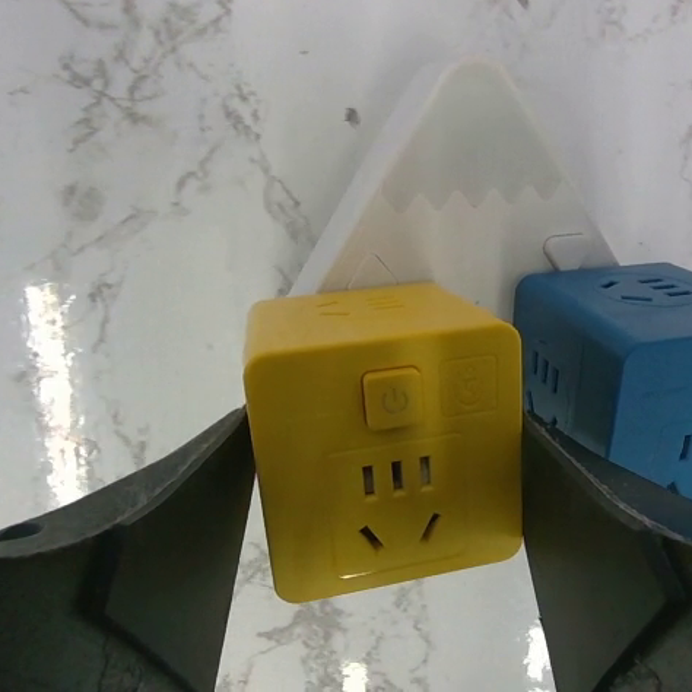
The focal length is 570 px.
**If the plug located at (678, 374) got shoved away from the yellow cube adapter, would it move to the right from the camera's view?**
yes

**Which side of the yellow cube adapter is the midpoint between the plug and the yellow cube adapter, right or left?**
right

